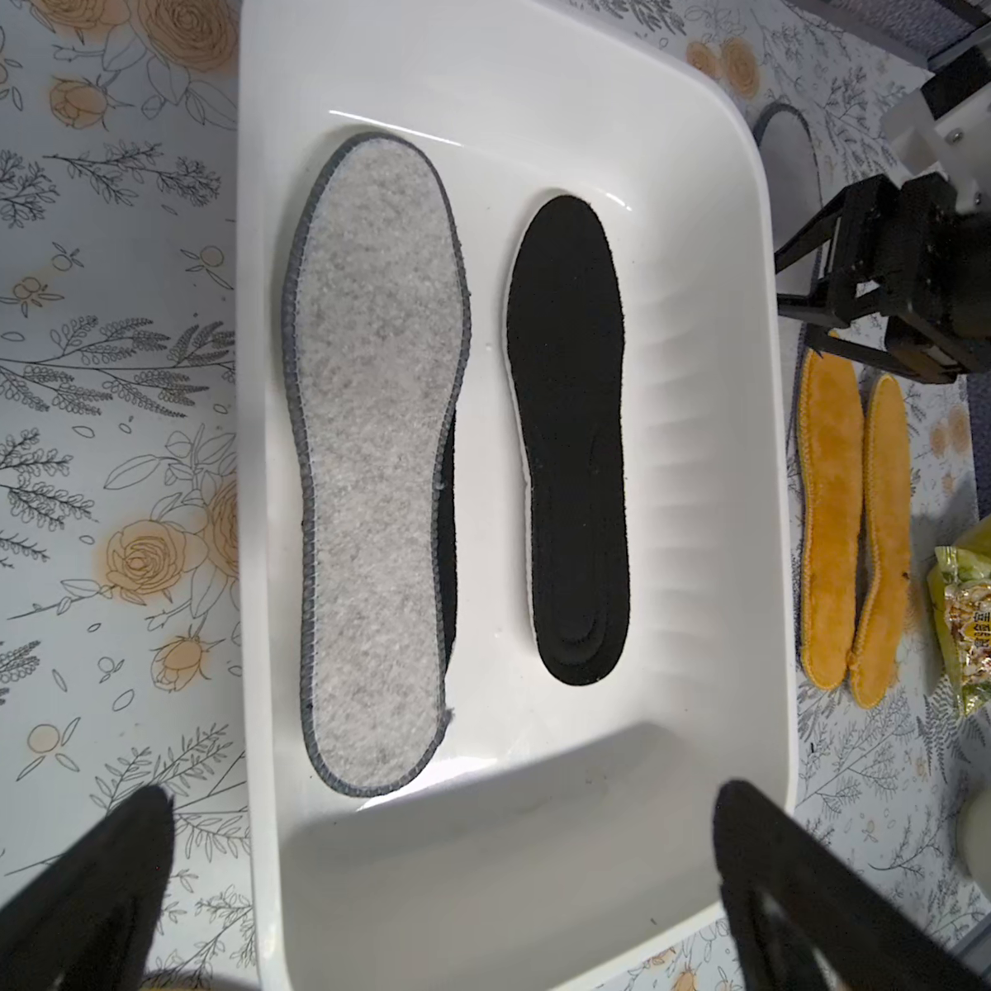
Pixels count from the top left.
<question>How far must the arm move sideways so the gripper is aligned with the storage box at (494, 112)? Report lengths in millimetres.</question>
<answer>right: 27 mm</answer>
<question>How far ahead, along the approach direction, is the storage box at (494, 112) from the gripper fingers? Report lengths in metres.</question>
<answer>about 0.240 m</answer>
